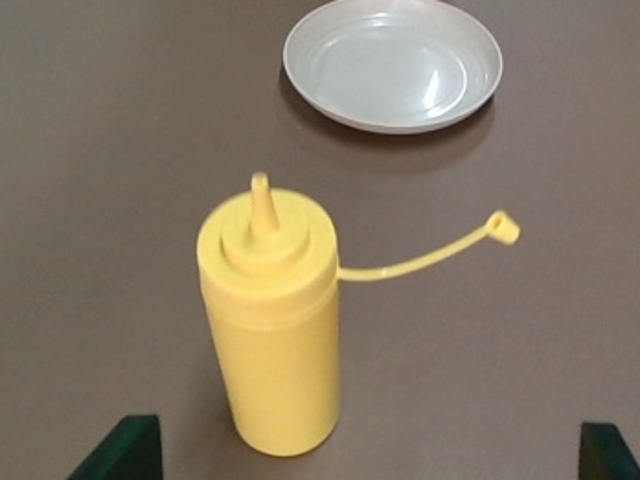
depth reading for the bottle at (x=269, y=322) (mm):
305
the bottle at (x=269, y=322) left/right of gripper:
left
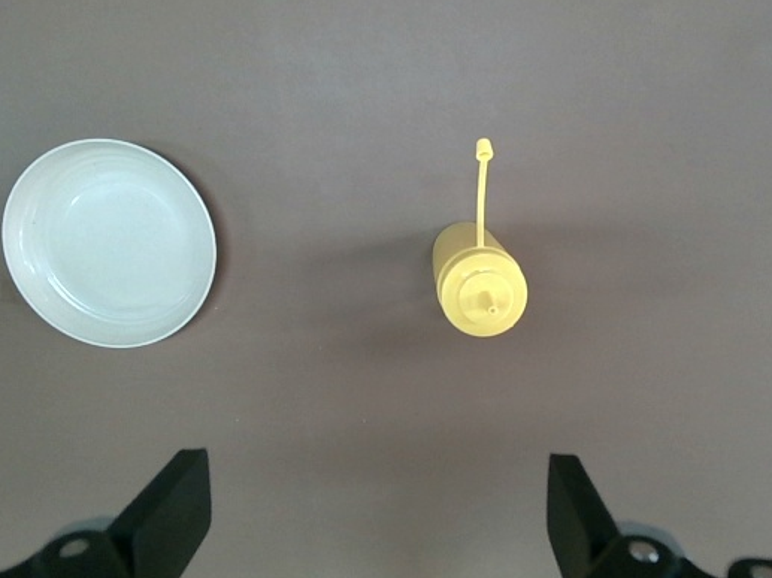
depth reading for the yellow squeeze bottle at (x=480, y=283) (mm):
400
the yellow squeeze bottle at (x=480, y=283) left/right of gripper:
right
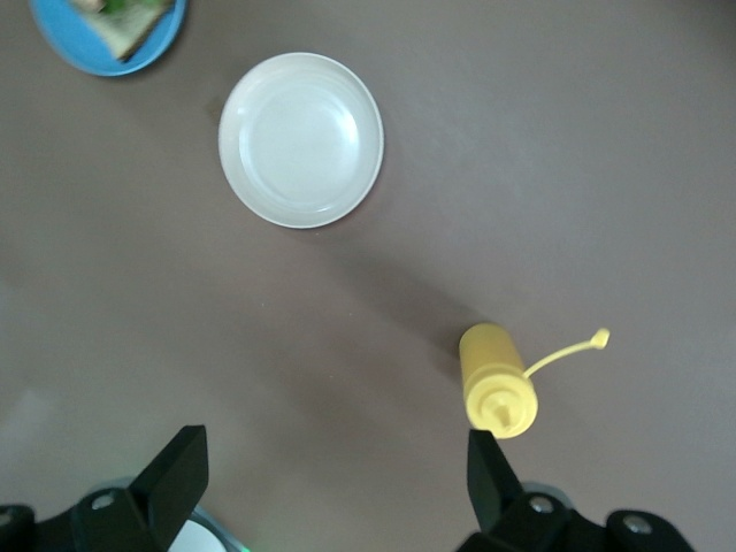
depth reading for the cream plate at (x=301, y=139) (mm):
539
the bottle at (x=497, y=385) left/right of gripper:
right
